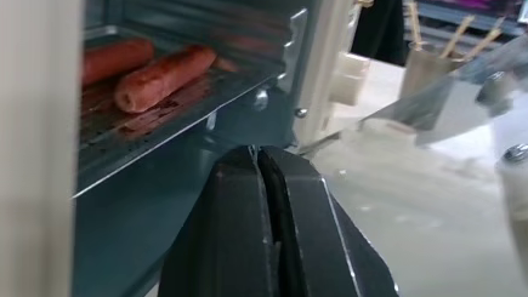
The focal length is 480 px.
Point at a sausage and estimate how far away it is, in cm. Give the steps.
Pixel: (147, 86)
Edge pixels: (156, 62), (173, 91)
Apparent size = √((173 - 156)² + (91 - 62)²) = 34 px
Actual size ≈ 2.5 cm
Depth = focal length · actual size / apparent size = 480 · 2.5 / 34 = 35.3 cm
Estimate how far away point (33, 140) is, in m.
0.095
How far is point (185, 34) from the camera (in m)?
0.429
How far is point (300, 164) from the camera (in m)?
0.086
